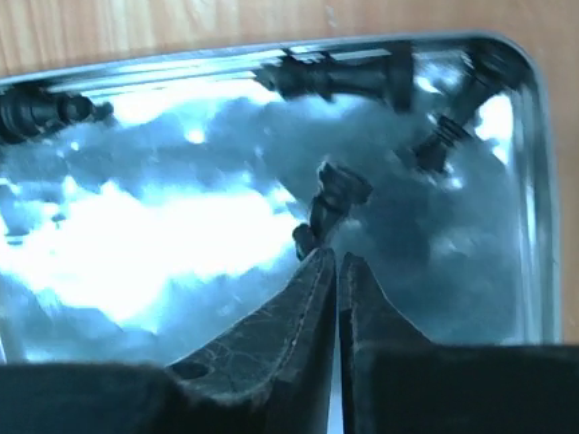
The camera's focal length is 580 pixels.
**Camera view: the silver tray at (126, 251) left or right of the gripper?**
left

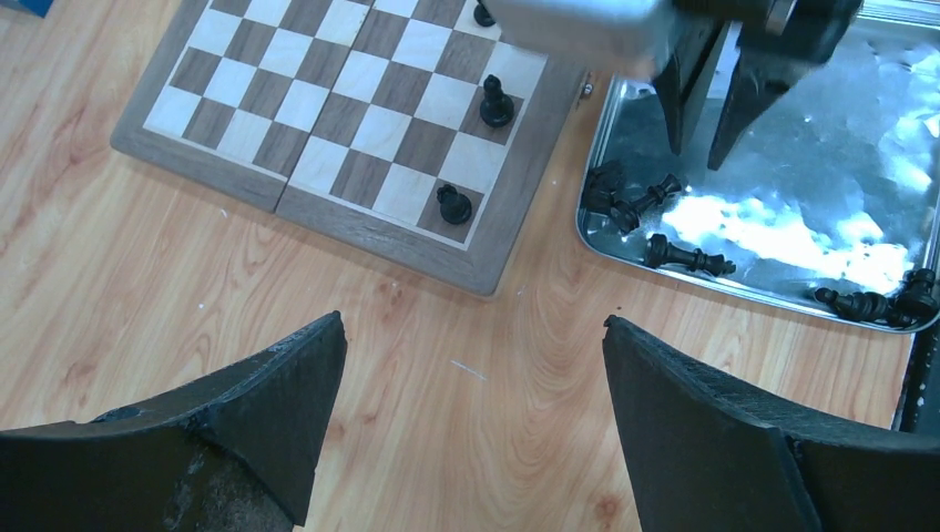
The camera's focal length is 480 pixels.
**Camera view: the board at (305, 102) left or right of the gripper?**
left

